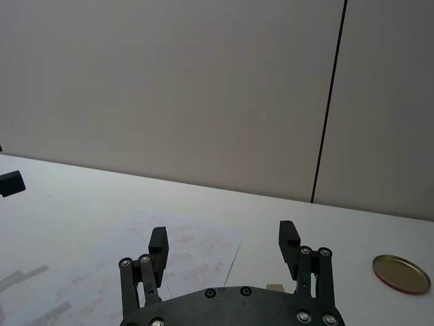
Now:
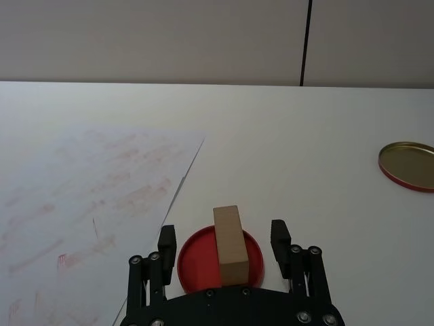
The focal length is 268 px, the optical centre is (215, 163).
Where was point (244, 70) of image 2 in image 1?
[270, 186]
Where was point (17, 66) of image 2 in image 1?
[92, 157]
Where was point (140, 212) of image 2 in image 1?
[202, 285]
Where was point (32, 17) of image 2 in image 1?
[121, 129]
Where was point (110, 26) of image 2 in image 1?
[177, 143]
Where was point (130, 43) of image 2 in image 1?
[188, 156]
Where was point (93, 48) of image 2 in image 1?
[158, 155]
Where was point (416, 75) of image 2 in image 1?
[395, 207]
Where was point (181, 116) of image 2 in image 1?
[223, 215]
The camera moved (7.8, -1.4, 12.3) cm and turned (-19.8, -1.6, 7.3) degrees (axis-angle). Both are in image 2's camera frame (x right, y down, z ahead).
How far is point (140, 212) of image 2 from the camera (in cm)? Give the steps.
Same point in image 1: (202, 285)
Lens distortion: small
Without the rotation = (202, 285) rotated by (19.8, 1.6, -7.3) degrees = (219, 185)
Parallax in x = 219 − 140 = 79 px
Pixels from centre = 219 − 215 = 4 px
Depth = (focal length × move right − pixels from centre × move ahead) ÷ parallax = (268 × 7.8 − 4 × 12.3) ÷ 79 = (2090.4 − 49.2) ÷ 79 = 2041.2 ÷ 79 = 25.8 cm
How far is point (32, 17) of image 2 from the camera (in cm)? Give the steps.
Same point in image 1: (121, 129)
Lens distortion: small
Without the rotation = (121, 129) rotated by (19.8, 1.6, -7.3) degrees = (110, 41)
Parallax in x = 110 − 32 = 78 px
Pixels from centre = 110 − 215 = -105 px
Depth = (focal length × move right − pixels from centre × move ahead) ÷ parallax = (268 × 7.8 − (-105) × 12.3) ÷ 78 = (2090.4 − (-1291.5)) ÷ 78 = 3381.9 ÷ 78 = 43.4 cm
